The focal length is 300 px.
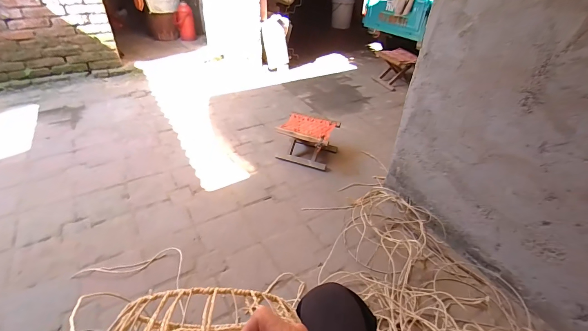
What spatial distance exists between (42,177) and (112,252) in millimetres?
654

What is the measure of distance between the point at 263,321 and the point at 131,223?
1147 millimetres

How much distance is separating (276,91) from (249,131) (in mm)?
691

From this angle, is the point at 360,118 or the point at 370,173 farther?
the point at 360,118

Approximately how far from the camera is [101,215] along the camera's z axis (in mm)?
1273

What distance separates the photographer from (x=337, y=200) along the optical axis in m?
1.396

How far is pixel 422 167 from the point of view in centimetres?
121.9

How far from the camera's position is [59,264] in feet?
3.607

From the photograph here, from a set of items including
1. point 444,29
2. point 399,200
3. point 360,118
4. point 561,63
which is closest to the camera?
point 561,63

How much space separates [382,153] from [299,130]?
0.550 metres

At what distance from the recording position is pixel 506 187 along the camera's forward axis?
0.953 m

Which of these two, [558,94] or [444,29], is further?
[444,29]

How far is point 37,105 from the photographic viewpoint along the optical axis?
210.8 cm

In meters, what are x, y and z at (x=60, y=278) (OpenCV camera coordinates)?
(-0.805, 0.387, 1.037)

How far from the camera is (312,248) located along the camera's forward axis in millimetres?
1177

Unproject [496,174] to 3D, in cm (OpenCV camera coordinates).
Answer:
(65.1, 3.0, 96.8)

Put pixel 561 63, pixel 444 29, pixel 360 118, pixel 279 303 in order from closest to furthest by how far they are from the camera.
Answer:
pixel 279 303 → pixel 561 63 → pixel 444 29 → pixel 360 118

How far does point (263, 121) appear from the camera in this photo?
1.981m

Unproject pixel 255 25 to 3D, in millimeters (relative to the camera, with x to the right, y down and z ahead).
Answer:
(-333, -1206, 2596)

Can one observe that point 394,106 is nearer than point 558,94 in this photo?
No

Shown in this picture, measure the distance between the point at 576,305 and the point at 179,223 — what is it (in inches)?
54.48

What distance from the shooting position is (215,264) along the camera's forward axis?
1.104 metres

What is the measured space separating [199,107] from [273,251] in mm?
1416
